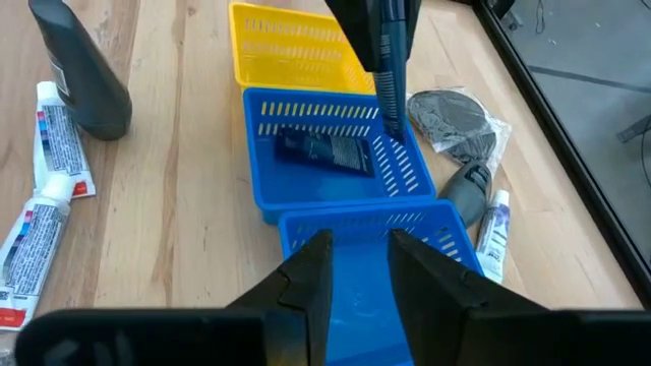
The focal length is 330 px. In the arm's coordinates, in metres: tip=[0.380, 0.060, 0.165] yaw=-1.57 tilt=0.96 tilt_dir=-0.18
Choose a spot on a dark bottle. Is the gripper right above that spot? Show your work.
Dark bottle: at (94, 93)
Spot straight below the gripper: (283, 329)
Error right in the picture: about -0.153 m
Error up in the picture: about 0.132 m
Picture right, in the arm's axes = (cos(yaw), sin(yaw)) = (cos(-1.57), sin(-1.57)) = (0.001, -1.000)
Picture up, in the arm's axes = (-sin(yaw), cos(yaw)) = (1.000, 0.001)
Move = error right * picture right + error up * picture up = -0.153 * (0.001, -1.000) + 0.132 * (1.000, 0.001) = (0.132, 0.153) m
New position = tip + move = (0.380, 0.060) + (0.132, 0.153) = (0.512, 0.213) m
Distance to move = sqrt(0.132^2 + 0.153^2) = 0.202 m
Lined up (within 0.02 m)? 0.202 >= 0.02, so no
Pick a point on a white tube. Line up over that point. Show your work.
White tube: at (493, 233)
Spot straight below the gripper: (283, 329)
Error right in the picture: about 0.207 m
Error up in the picture: about 0.100 m
Picture right, in the arm's axes = (cos(yaw), sin(yaw)) = (cos(-1.57), sin(-1.57)) = (0.001, -1.000)
Picture up, in the arm's axes = (-sin(yaw), cos(yaw)) = (1.000, 0.001)
Move = error right * picture right + error up * picture up = 0.207 * (0.001, -1.000) + 0.100 * (1.000, 0.001) = (0.100, -0.207) m
New position = tip + move = (0.380, 0.060) + (0.100, -0.207) = (0.480, -0.147) m
Distance to move = sqrt(0.100^2 + (-0.207)^2) = 0.230 m
Lined up already (within 0.02 m)? 0.230 >= 0.02, so no
